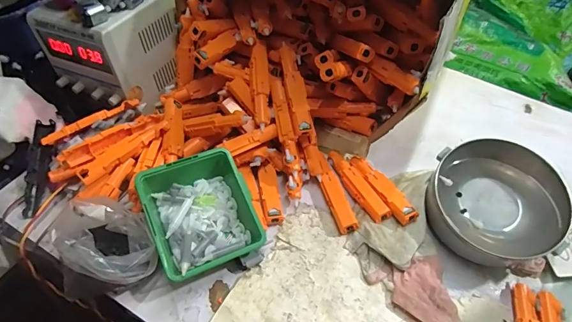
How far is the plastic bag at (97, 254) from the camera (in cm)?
39.3
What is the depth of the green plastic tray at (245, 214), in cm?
42.5
